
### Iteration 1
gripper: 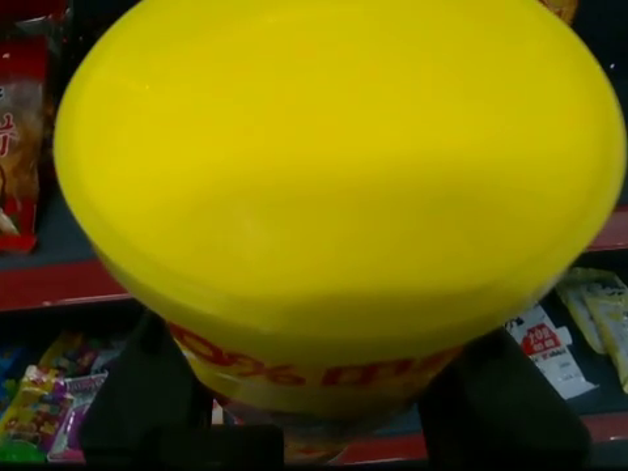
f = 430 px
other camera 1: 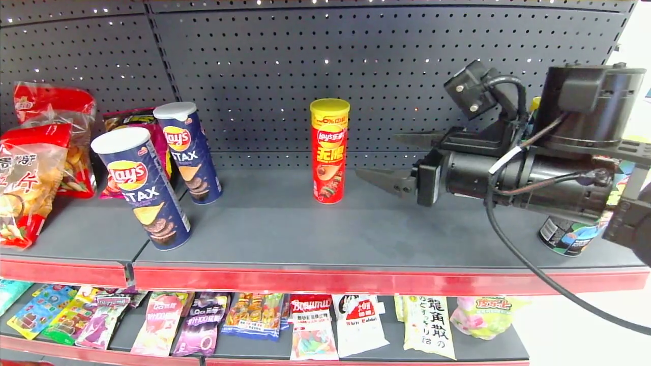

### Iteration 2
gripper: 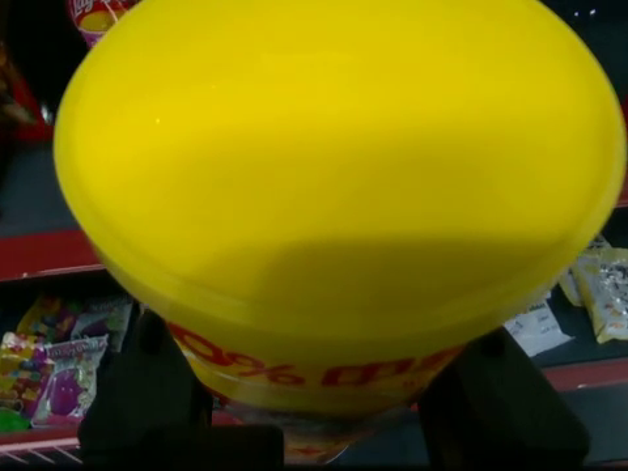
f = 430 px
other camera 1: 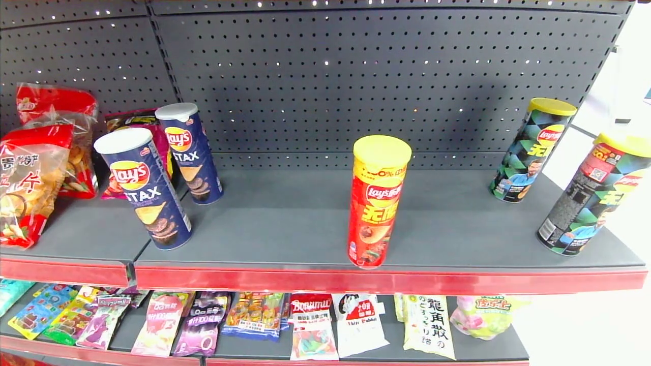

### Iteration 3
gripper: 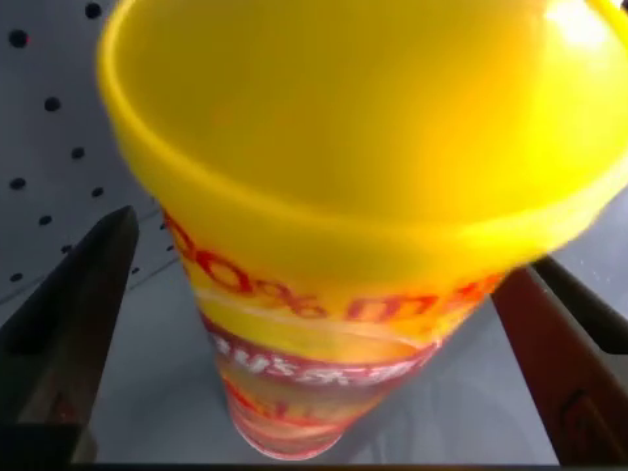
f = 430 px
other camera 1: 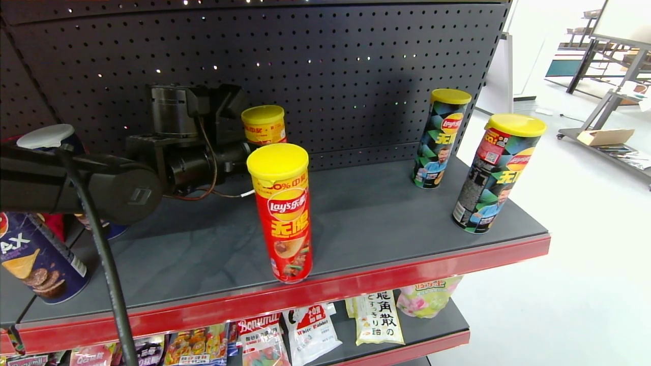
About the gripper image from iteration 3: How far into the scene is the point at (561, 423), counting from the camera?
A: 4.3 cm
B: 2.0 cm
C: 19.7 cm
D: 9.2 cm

D: 9.2 cm

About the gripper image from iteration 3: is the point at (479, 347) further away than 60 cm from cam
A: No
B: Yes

A: No

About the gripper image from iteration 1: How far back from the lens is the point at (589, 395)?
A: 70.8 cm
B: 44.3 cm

A: 70.8 cm

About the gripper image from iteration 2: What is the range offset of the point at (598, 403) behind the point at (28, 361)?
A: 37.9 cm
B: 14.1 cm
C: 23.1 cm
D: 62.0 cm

A: 37.9 cm

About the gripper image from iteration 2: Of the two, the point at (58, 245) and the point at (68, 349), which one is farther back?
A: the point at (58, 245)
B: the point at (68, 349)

B: the point at (68, 349)

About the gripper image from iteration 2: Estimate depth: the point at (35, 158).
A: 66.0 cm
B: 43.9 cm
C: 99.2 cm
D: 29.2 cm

B: 43.9 cm

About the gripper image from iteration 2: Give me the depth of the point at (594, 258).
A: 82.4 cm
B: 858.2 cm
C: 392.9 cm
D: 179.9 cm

A: 82.4 cm

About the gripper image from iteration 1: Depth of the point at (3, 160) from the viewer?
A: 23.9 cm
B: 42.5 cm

B: 42.5 cm

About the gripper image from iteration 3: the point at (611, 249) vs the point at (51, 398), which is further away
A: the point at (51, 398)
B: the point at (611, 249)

B: the point at (611, 249)

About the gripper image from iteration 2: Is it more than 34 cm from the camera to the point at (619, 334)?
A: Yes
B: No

A: Yes

